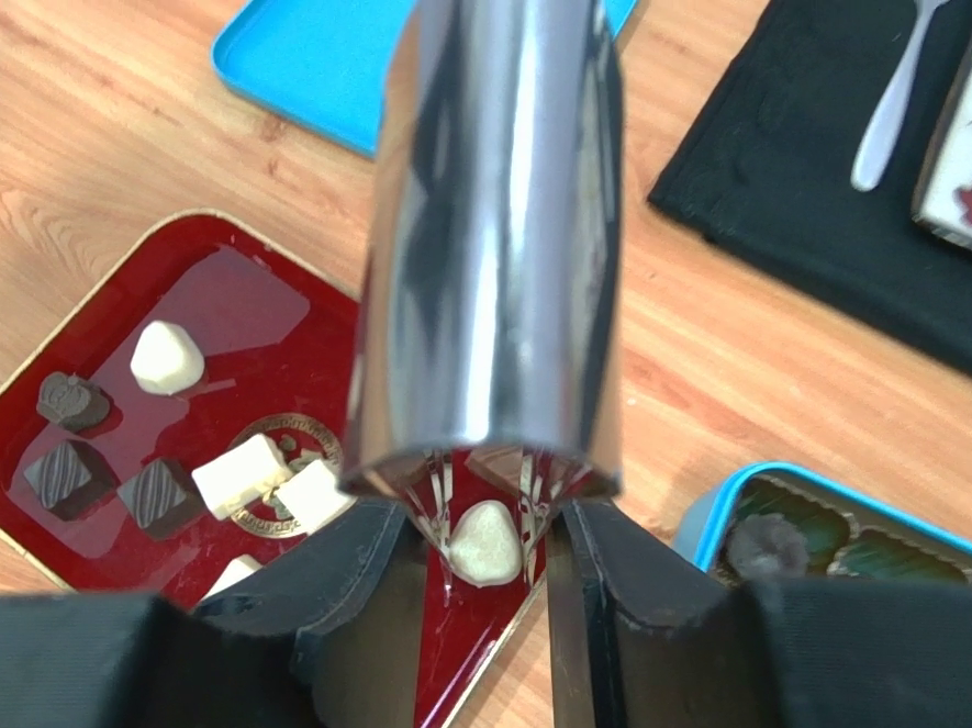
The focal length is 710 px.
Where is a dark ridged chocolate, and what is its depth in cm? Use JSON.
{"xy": [163, 501], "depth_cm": 29.0}
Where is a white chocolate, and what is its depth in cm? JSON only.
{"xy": [167, 360], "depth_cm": 31.0}
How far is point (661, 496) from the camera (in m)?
0.306
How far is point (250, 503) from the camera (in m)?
0.304
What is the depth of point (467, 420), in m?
0.098
